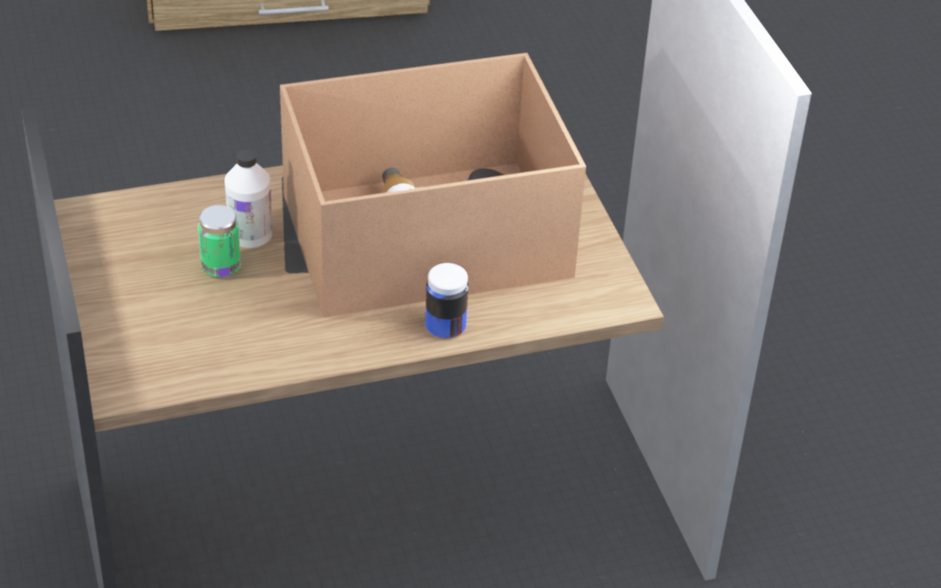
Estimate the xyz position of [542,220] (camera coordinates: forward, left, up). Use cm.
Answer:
(280.1, -10.8, 11.0)

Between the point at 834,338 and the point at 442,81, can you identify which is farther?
the point at 834,338

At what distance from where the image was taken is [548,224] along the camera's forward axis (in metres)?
2.81

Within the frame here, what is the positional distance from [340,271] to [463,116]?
15.74 inches

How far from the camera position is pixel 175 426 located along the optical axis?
3.55 m

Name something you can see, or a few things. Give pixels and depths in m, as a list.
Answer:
- bottle (250, 199): 2.860 m

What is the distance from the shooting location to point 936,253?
13.183ft

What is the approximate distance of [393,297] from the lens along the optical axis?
282.2cm

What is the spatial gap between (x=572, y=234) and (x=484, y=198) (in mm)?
175

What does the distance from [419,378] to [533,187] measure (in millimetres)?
995

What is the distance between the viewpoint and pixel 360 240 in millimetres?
2729

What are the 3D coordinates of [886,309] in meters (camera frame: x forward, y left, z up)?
(3.878, -0.868, -0.031)

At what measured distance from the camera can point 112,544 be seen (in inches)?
131.13

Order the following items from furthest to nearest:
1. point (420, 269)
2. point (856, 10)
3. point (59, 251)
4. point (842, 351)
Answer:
point (856, 10), point (842, 351), point (420, 269), point (59, 251)

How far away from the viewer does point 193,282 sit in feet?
9.38

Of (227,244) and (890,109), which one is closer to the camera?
(227,244)

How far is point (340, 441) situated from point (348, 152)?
0.75 meters

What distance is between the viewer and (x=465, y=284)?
273.5 cm
